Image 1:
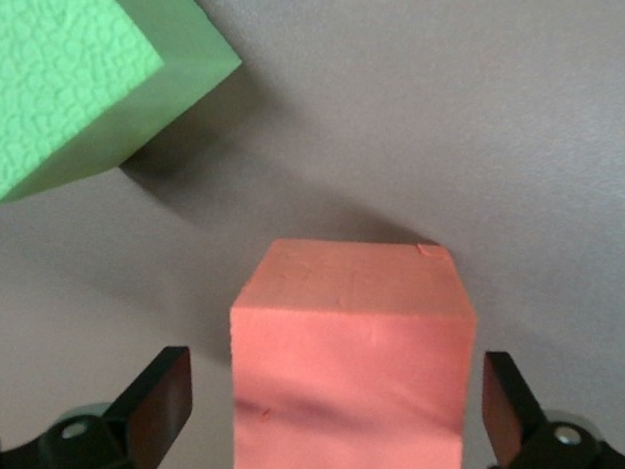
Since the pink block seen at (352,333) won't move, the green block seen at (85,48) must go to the right in the image to meet it.
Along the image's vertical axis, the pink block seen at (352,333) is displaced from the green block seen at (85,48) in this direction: down.
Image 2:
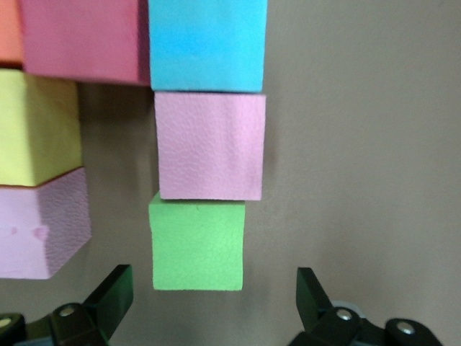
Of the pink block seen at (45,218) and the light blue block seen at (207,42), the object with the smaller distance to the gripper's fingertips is the pink block.
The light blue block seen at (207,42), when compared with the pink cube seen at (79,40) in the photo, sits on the right.
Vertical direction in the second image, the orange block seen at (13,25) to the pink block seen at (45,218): down.
